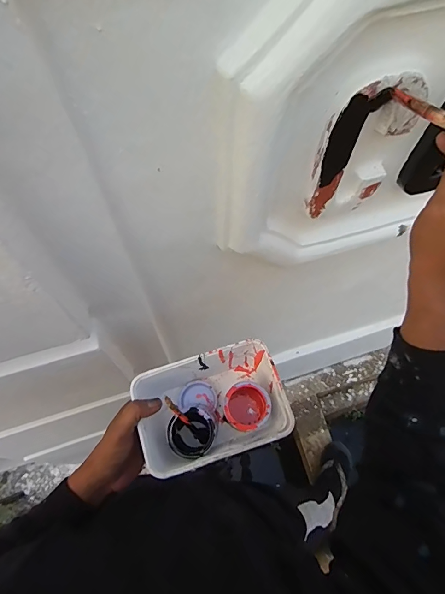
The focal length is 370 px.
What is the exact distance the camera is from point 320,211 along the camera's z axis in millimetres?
479

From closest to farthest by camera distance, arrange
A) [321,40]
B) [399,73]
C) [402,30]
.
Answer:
[321,40] → [402,30] → [399,73]

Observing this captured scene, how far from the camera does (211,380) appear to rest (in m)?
0.510

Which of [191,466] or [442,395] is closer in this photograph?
[442,395]

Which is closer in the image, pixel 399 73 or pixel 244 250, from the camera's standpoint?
pixel 399 73

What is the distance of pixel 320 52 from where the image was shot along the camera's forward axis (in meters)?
0.267

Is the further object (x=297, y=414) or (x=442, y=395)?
(x=297, y=414)

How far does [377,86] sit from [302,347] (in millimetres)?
840

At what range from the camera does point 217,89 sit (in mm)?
288

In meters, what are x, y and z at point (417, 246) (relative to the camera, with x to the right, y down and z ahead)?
(0.157, -0.041, 0.299)

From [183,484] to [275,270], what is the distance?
34.4 cm

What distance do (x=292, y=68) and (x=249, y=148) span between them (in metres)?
0.072

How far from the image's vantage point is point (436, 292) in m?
0.308

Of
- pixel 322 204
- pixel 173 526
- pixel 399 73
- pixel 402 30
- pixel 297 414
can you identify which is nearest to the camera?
pixel 402 30

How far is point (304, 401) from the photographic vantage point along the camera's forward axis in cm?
138.3

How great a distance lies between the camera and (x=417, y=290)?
0.320 m

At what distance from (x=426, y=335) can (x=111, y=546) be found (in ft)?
1.259

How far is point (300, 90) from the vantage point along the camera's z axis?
0.979 ft

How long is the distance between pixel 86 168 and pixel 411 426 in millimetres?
368

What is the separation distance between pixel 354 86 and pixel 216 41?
14.2 centimetres

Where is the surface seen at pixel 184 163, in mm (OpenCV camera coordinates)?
(-37, -129, 356)

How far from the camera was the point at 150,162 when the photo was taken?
0.344 metres

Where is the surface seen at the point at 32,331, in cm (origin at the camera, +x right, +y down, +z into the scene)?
(-22.2, 4.1, 43.4)
